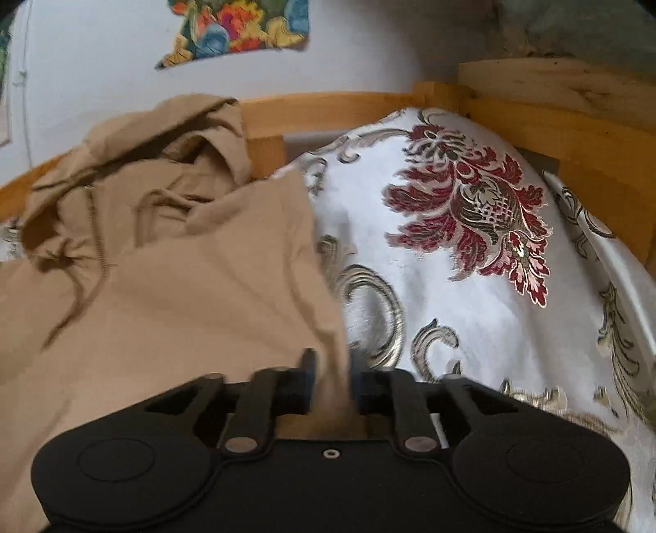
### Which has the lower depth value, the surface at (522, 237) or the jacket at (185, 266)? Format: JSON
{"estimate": "surface at (522, 237)"}

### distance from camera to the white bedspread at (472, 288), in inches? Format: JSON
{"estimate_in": 6.7}

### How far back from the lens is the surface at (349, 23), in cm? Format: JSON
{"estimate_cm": 34.2}

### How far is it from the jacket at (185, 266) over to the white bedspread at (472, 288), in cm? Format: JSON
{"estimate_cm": 20.8}

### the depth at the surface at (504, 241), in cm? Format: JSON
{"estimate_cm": 18.6}

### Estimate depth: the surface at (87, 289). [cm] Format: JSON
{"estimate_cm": 24.9}

